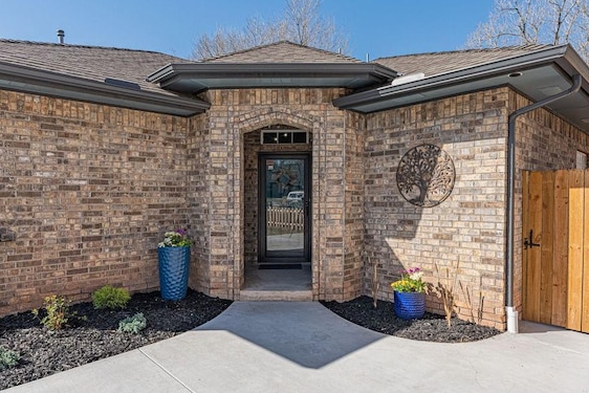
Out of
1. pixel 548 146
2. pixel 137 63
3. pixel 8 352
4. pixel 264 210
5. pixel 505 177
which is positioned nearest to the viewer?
pixel 8 352

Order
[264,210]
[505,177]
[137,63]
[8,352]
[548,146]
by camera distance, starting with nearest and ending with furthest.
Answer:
[8,352] → [505,177] → [548,146] → [137,63] → [264,210]

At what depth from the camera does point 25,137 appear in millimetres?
4711

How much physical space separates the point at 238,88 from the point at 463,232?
377 cm

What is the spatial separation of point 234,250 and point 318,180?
1.68m

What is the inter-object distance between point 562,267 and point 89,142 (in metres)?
6.53

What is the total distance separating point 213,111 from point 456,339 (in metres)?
4.48

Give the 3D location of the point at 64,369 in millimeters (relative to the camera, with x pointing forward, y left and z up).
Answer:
(3290, 2127, -1599)

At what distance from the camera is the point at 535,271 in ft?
15.5

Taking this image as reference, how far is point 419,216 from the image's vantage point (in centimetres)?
509

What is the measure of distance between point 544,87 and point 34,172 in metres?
6.53

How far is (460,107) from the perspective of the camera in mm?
4728

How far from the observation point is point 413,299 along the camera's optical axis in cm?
468

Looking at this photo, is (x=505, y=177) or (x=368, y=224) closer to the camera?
(x=505, y=177)

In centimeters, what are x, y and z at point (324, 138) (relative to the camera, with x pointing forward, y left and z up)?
(552, -45, 87)

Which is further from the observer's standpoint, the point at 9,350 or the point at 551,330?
the point at 551,330

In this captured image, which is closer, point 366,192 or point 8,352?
point 8,352

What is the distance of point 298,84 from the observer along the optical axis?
537 cm

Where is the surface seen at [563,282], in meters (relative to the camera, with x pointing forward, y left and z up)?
(4.50, -3.32, -1.06)

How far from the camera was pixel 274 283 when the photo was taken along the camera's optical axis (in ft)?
20.0

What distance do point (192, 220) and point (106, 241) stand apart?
4.28 feet

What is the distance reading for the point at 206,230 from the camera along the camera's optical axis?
566 cm

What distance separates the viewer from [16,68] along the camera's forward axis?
4.05 m
